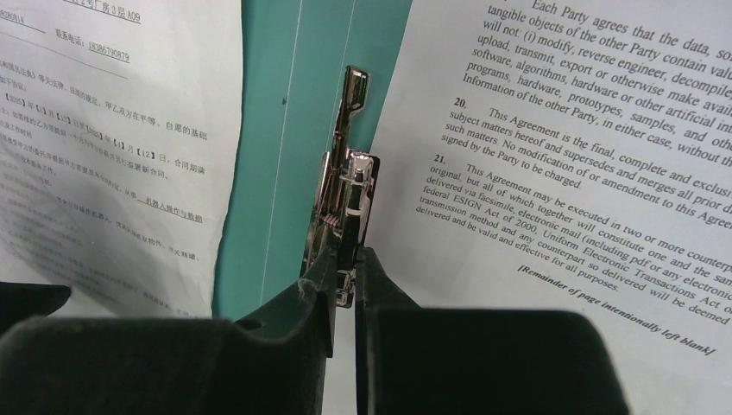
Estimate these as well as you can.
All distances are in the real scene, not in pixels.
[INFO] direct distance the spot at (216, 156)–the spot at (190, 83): 33 mm
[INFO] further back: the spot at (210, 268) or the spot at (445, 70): The spot at (210, 268)
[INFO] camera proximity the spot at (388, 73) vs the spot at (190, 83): The spot at (388, 73)
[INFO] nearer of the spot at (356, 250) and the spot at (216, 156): The spot at (356, 250)
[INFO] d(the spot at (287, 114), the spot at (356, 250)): 64 mm
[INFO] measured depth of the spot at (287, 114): 156 mm
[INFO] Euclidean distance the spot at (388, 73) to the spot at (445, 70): 21 mm
